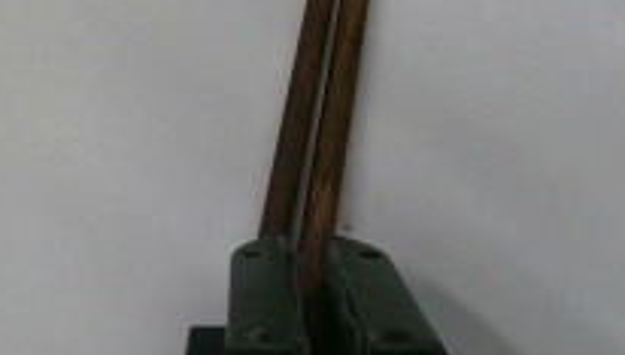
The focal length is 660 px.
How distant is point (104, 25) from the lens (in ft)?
0.455

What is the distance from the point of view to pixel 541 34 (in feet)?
0.447

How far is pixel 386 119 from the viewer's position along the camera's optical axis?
130 millimetres

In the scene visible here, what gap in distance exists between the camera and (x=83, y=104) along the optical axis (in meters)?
0.132

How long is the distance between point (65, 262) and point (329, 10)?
0.072m

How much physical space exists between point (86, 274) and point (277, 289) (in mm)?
53

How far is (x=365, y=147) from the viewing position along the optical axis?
127mm

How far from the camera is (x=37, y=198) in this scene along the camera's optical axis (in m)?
0.124

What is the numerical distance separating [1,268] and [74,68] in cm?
4.4

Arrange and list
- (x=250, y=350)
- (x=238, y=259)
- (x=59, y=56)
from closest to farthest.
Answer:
(x=250, y=350) → (x=238, y=259) → (x=59, y=56)

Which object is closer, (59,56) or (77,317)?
(77,317)

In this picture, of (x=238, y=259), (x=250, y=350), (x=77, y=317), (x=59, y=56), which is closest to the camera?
(x=250, y=350)

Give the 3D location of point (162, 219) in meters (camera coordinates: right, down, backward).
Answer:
(-0.029, 0.008, -0.123)

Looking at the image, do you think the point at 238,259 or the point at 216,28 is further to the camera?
the point at 216,28

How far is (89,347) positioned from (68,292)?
0.44 inches

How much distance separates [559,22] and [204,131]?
2.84 inches

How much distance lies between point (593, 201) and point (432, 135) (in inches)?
1.20

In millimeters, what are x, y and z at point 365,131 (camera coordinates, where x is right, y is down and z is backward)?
(10, -8, -129)

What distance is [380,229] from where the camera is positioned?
4.74 inches

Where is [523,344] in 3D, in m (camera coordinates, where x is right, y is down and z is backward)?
(0.035, 0.028, -0.114)

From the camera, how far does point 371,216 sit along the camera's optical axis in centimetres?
12.0

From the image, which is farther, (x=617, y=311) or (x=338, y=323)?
(x=617, y=311)

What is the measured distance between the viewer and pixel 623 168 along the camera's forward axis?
126mm
